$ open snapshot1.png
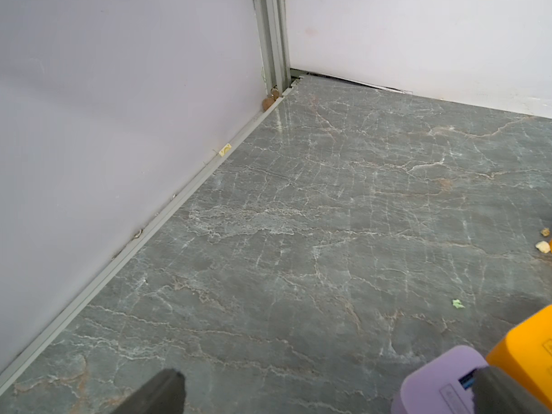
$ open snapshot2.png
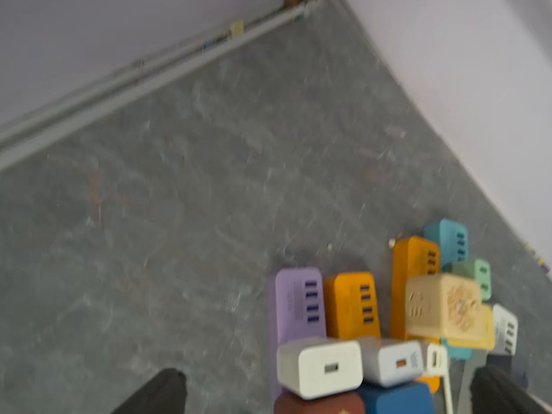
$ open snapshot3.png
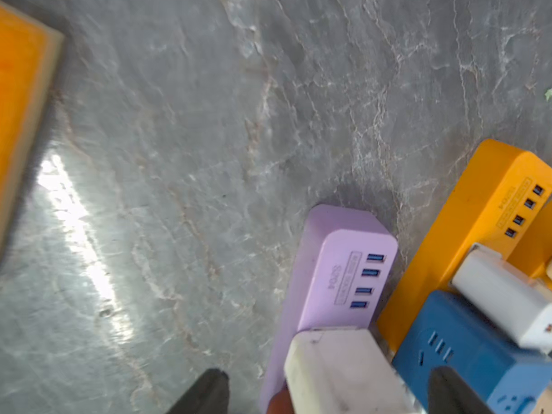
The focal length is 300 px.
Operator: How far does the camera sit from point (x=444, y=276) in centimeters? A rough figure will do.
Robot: 19 cm
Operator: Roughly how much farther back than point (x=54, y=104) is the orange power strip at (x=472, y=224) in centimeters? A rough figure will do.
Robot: 3 cm
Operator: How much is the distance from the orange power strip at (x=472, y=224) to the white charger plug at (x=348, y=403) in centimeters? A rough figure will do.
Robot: 12 cm
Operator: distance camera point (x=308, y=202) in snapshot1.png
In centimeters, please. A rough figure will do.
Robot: 28 cm
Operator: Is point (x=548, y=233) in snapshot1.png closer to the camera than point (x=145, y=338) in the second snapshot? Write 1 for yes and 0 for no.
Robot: 1
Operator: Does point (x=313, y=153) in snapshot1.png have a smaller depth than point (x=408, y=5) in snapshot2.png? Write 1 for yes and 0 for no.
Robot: 1
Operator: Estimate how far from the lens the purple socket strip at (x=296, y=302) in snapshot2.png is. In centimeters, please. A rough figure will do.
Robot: 30 cm
